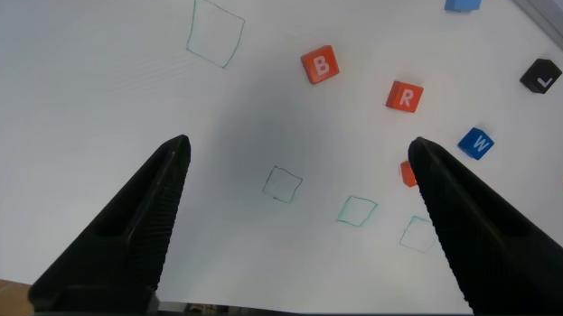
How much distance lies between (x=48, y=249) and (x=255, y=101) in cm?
28.8

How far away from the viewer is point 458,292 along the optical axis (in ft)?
1.618

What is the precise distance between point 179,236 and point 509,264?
0.337m

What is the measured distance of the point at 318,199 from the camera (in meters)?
0.370

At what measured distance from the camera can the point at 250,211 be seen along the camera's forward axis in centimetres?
35.7

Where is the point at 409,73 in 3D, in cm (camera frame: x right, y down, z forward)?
(14.5, -9.5, 33.1)

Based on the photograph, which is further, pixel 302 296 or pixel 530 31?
pixel 302 296

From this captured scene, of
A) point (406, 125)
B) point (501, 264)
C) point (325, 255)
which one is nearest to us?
point (501, 264)

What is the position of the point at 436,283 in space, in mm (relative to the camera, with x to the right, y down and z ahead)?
(250, 202, 473)

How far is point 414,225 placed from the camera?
0.417 metres

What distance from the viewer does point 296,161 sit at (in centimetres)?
34.4

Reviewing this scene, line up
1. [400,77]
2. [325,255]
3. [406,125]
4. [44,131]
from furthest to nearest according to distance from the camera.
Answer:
[325,255] > [406,125] > [400,77] > [44,131]

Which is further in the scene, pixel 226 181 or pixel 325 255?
pixel 325 255

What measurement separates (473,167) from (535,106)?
107 mm

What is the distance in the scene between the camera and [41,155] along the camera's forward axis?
0.286 meters

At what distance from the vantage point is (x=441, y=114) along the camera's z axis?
0.358m

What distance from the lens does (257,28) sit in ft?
0.928

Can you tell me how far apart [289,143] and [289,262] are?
17.1 centimetres

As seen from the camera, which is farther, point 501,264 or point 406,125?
point 406,125

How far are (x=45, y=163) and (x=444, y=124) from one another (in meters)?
0.451

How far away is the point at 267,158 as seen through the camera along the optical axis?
33.6 centimetres

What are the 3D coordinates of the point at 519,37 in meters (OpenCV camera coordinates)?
(0.275, -0.139, 0.339)

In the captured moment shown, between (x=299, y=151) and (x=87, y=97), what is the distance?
0.736 feet
